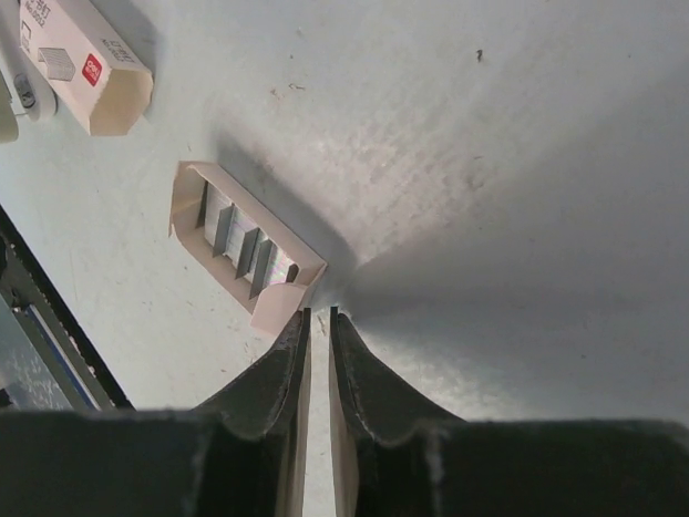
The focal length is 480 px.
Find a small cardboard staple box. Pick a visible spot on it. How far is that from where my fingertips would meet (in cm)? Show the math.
Where the fingertips would meet: pixel (319, 320), depth ≈ 14.9 cm
Small cardboard staple box: pixel (83, 58), depth ≈ 16.2 cm
Ahead = object depth − fingertip depth = 16.2 − 14.9 = 1.3 cm
Right of the fingertips ≈ -8.1 cm
Down from the fingertips ≈ -8.8 cm
Distance = √(ahead² + right² + down²) = √(1.3² + (-8.1)² + (-8.8)²) = 12.0 cm
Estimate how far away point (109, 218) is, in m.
0.246
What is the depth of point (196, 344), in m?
0.235
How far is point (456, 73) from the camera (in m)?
0.100
